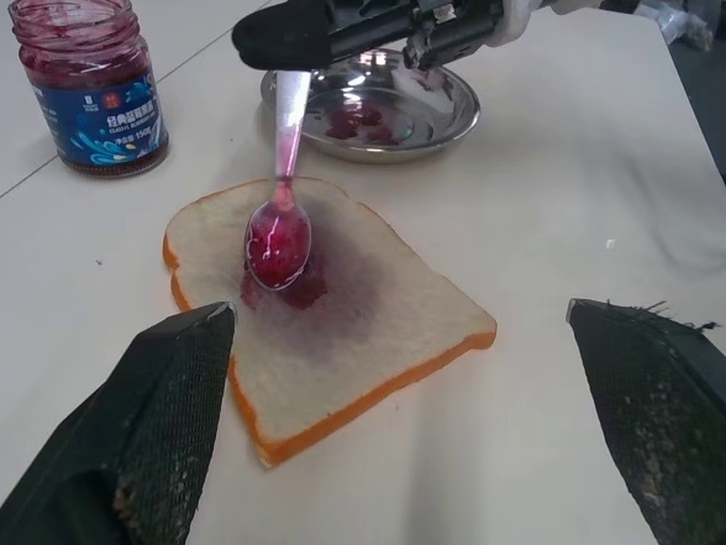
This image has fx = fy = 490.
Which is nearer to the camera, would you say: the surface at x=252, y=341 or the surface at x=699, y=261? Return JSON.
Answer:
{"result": "surface at x=252, y=341"}
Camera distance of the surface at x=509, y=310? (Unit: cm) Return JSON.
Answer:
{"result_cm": 21.9}
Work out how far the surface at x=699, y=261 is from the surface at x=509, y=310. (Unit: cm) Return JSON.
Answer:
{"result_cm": 12.4}
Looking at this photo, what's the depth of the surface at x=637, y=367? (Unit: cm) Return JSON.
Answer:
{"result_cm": 7.8}
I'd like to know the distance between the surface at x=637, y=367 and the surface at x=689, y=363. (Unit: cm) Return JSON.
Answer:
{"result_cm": 1.1}
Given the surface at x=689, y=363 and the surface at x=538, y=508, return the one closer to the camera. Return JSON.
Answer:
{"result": "surface at x=689, y=363"}
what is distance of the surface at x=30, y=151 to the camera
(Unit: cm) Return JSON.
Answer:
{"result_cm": 27.2}
